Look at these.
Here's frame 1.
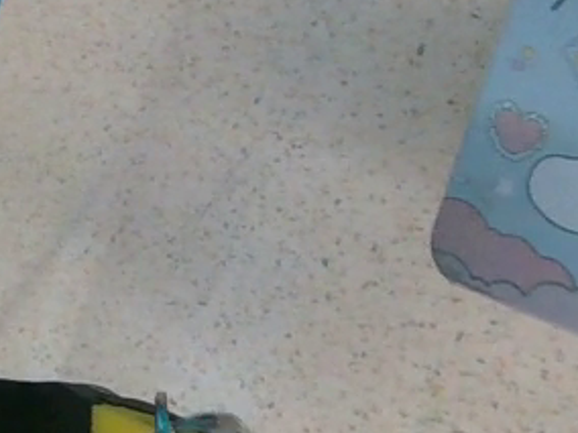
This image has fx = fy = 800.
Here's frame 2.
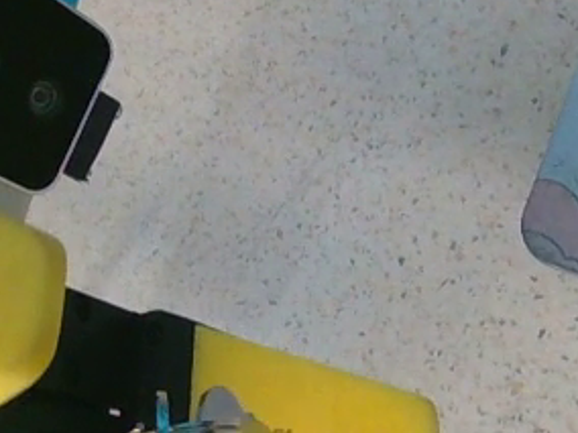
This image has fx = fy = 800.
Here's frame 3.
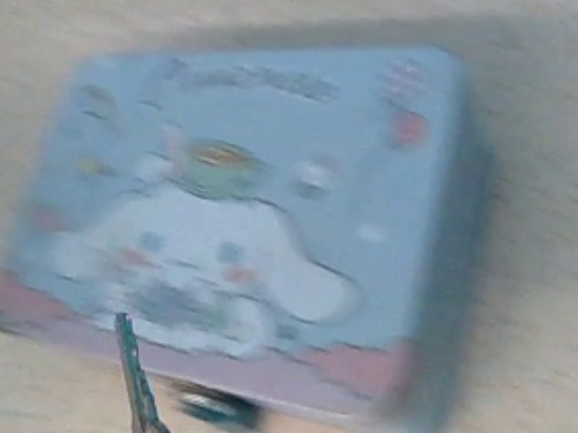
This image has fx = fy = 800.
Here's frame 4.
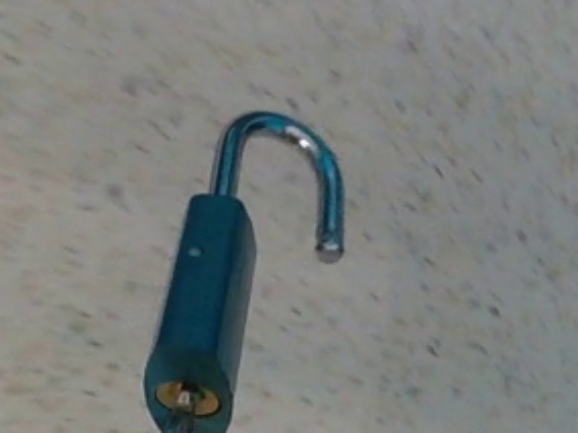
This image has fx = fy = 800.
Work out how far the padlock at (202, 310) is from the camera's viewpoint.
Its depth is about 87 mm.
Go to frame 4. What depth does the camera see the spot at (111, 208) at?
About 216 mm from the camera.
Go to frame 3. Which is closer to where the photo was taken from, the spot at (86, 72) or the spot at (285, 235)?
That's the spot at (285, 235).
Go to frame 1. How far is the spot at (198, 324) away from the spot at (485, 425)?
I get 162 mm.
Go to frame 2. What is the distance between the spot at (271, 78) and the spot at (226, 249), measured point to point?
It's about 103 mm.
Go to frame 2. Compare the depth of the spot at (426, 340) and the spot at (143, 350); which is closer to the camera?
It looks like the spot at (143, 350) is nearer.
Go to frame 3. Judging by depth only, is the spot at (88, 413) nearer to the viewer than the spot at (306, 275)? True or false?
false
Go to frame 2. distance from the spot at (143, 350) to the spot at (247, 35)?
Approximately 336 mm.
